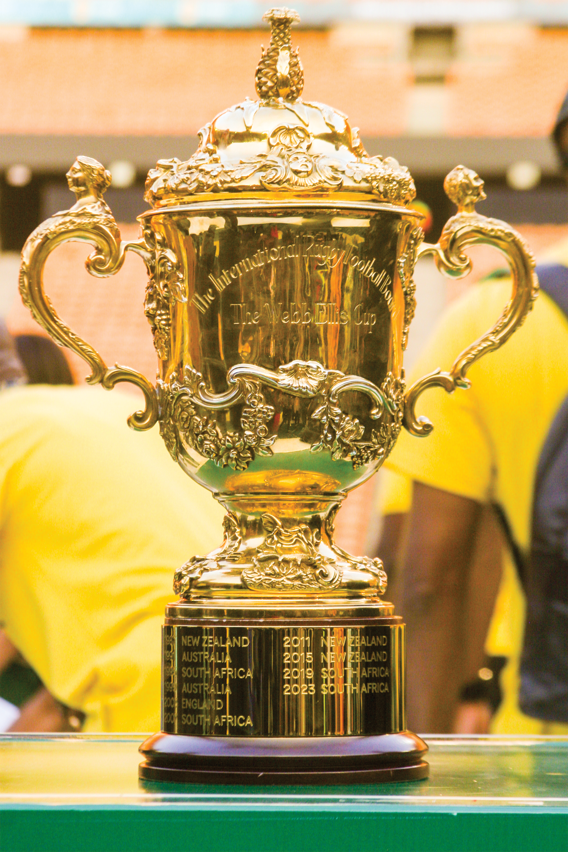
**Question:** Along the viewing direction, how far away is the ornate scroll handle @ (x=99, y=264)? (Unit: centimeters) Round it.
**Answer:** 130 cm

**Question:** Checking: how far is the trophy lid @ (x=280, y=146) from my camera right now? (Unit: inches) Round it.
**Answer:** 51 in

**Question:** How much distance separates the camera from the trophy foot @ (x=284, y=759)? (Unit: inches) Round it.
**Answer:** 49 in

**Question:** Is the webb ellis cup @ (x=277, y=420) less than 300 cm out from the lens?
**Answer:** yes

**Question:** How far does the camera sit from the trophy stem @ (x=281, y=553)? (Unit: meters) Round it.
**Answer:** 1.31 m

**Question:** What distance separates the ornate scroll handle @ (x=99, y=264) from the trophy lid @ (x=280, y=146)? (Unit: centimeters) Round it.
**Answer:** 14 cm

